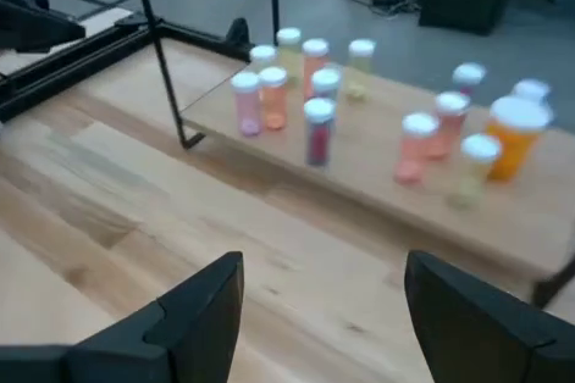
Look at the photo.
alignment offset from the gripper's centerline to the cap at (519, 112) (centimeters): right by 19.3, up by 0.4
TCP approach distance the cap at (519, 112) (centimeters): 25.2
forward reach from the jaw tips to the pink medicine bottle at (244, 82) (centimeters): 30.4
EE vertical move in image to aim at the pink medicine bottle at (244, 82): up
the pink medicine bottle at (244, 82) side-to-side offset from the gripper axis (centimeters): left by 4.7
